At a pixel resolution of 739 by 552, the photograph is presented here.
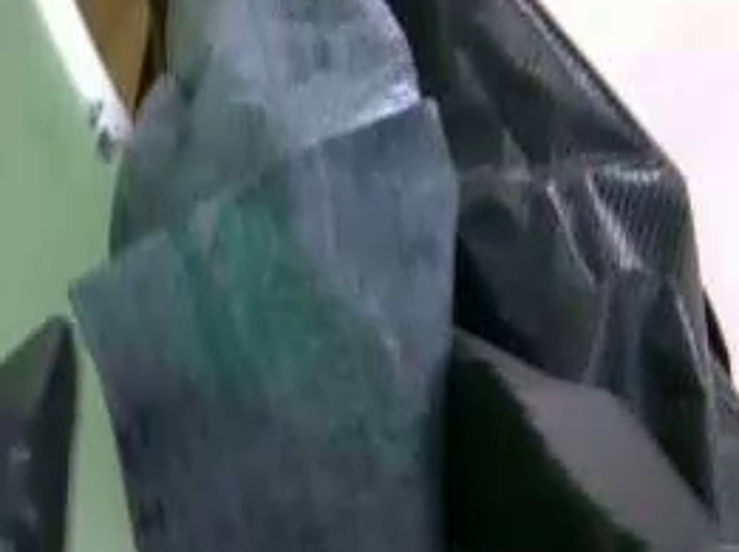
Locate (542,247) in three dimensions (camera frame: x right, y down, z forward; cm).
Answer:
(2.6, -0.3, 15.7)

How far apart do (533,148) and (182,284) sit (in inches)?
2.76

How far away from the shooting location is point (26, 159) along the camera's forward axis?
16.9 centimetres

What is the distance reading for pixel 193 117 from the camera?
14.2 centimetres

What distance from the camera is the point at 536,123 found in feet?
0.573

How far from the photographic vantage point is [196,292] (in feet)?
0.434

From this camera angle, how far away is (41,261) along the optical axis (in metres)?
0.170

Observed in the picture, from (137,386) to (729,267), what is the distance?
1.475 ft

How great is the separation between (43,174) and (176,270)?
0.160 feet

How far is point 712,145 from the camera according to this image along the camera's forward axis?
22.08 inches

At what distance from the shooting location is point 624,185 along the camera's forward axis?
0.167 m

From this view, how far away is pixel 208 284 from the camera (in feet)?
0.431

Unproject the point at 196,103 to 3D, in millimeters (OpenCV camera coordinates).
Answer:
(-27, -20, 143)

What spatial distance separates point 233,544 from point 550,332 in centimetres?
5.6

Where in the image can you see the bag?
(301,426)
